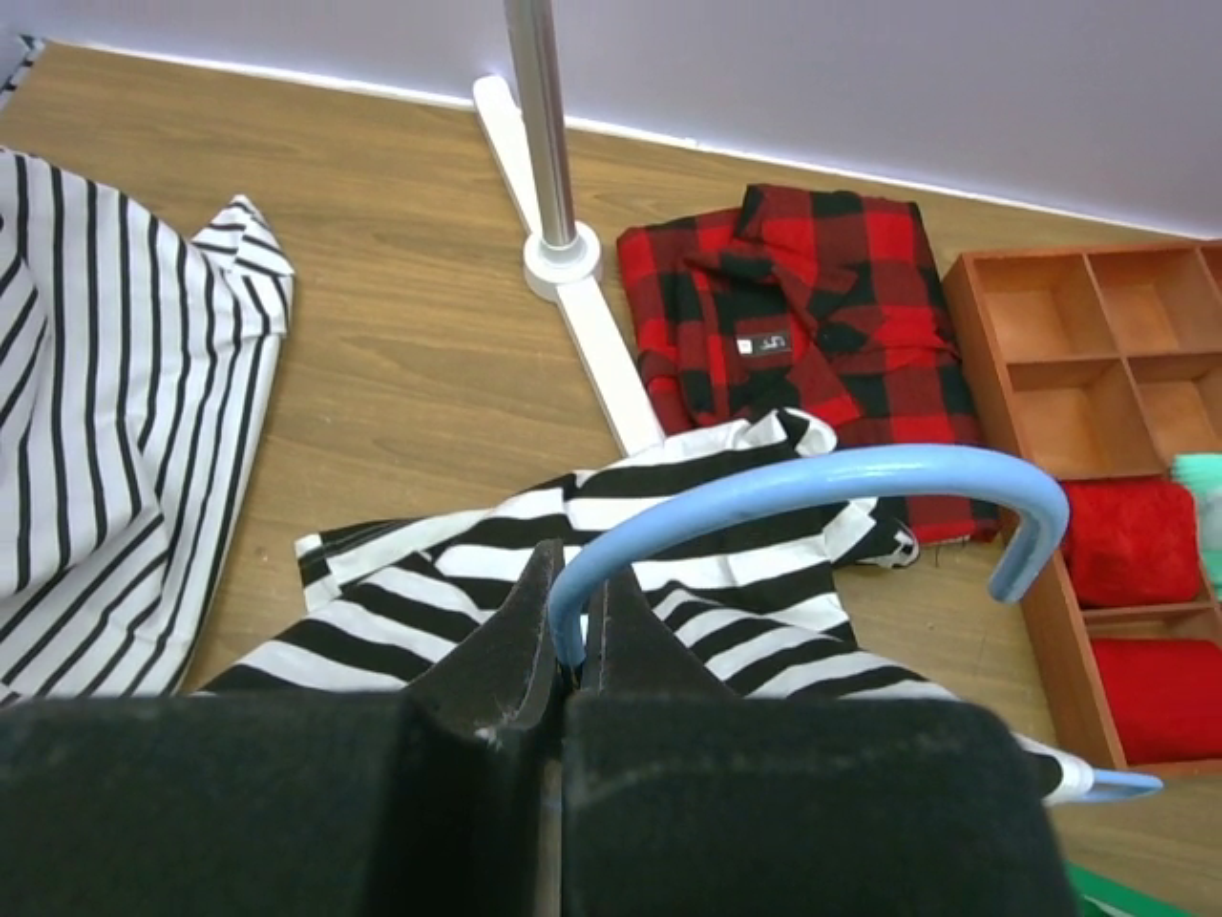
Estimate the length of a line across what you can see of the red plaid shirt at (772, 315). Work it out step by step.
Physical span: about 22.4 cm
Edge pixels: (633, 318), (948, 313)
Span in the image = sqrt((948 - 633)^2 + (318 - 313)^2) = 315 px
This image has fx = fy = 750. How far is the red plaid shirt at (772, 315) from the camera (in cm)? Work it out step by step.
Depth = focal length * physical span / span in the image = 750 * 22.4 / 315 = 53.3 cm
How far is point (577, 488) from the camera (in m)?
0.45
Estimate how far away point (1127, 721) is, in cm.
41.6
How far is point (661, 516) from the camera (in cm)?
9.5
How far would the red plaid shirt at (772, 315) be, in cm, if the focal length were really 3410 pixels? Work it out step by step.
Depth = focal length * physical span / span in the image = 3410 * 22.4 / 315 = 242.5 cm
